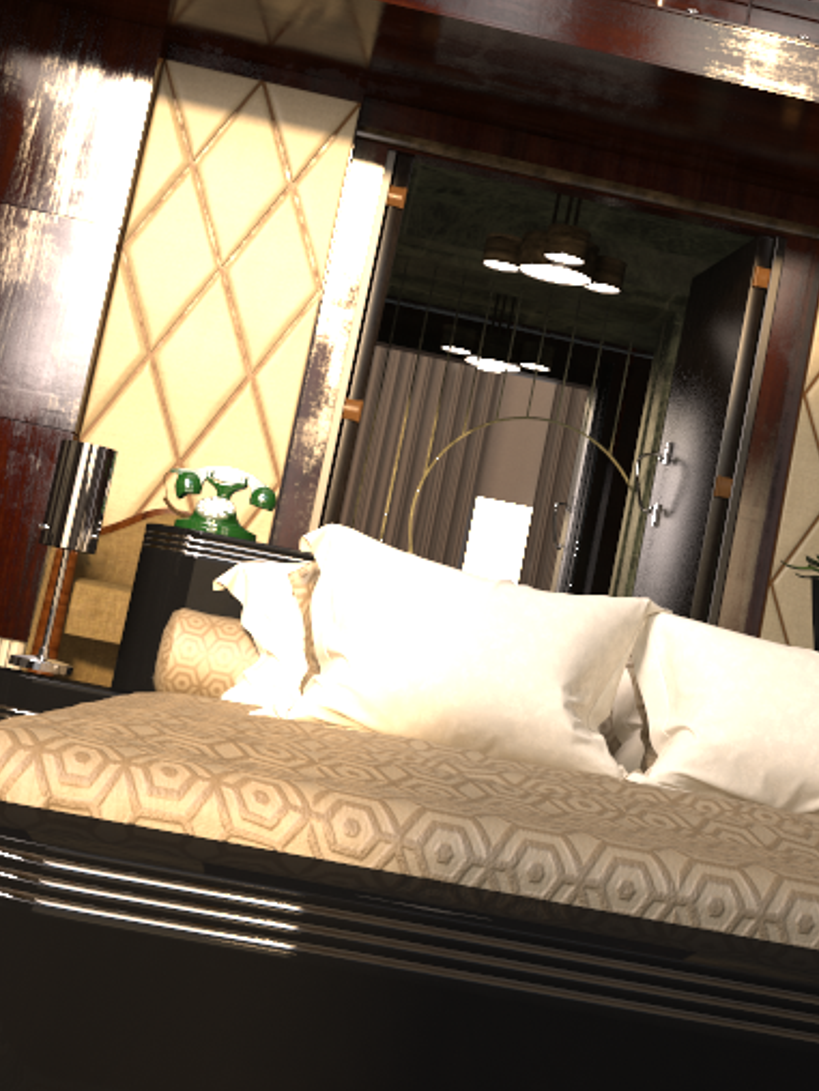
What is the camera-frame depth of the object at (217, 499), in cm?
349.7
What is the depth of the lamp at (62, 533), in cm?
321.0
